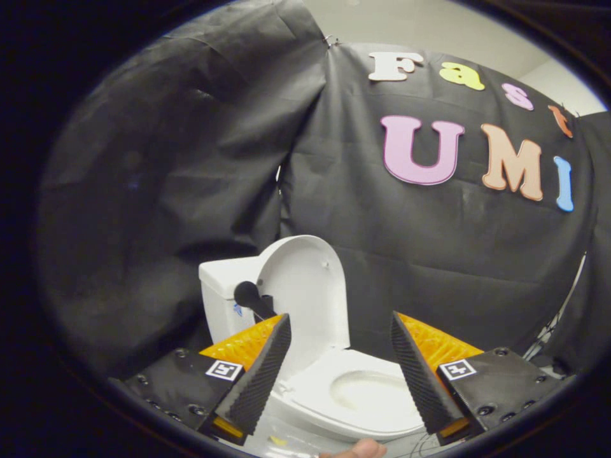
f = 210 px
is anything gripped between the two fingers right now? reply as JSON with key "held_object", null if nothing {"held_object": null}
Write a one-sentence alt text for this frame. A fisheye view past two gripper fingers shows a white toilet in front of a black curtain decorated with colorful letters.
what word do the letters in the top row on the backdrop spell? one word Fast
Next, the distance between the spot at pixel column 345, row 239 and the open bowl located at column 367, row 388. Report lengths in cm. The 3D distance between the spot at pixel column 345, row 239 and the open bowl located at column 367, row 388 comes to 56.5 cm.
